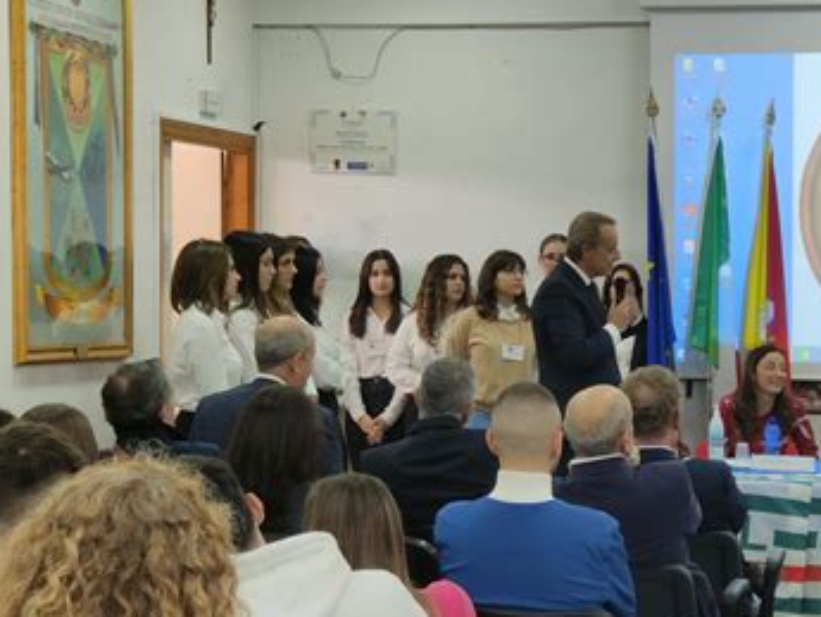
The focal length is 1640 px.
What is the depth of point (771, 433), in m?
6.438
